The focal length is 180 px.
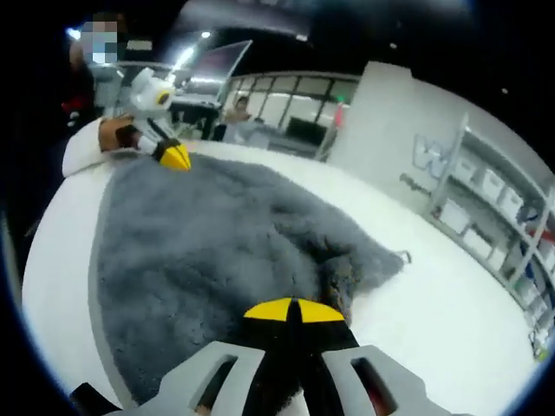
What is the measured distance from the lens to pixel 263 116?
14.827ft

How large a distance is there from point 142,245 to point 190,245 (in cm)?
4.1

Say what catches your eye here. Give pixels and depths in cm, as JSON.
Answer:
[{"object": "towel", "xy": [208, 243], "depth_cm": 13.1}, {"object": "person", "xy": [238, 108], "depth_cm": 264.5}]

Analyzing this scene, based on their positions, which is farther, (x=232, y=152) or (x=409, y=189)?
(x=409, y=189)

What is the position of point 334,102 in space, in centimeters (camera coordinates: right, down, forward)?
(91.9, -232.1, 318.6)

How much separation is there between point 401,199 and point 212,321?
2.696 metres

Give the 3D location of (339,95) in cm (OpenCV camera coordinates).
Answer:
(102.0, -245.1, 308.1)

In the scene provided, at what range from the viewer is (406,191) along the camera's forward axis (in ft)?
7.119

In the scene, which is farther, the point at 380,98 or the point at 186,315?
the point at 380,98

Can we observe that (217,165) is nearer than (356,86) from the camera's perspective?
Yes

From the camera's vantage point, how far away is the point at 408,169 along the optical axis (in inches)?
82.55

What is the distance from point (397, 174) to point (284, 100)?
334.3 cm

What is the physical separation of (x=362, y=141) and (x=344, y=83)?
173.7 cm

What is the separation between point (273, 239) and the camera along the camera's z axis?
0.509ft

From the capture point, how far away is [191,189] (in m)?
0.187

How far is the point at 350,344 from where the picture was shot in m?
0.064

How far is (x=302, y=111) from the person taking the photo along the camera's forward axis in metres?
3.723

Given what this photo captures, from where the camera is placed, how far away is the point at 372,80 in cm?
201.0
